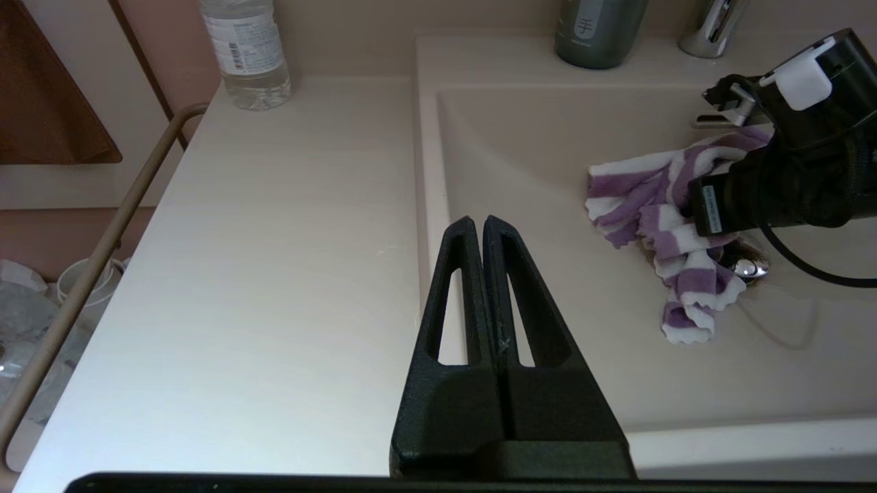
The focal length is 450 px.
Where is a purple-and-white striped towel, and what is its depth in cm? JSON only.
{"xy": [638, 187], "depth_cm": 44.5}
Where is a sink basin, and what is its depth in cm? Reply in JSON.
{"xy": [775, 381], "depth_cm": 36.2}
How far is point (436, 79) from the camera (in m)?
0.42
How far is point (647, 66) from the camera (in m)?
0.45
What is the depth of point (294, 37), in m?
0.49
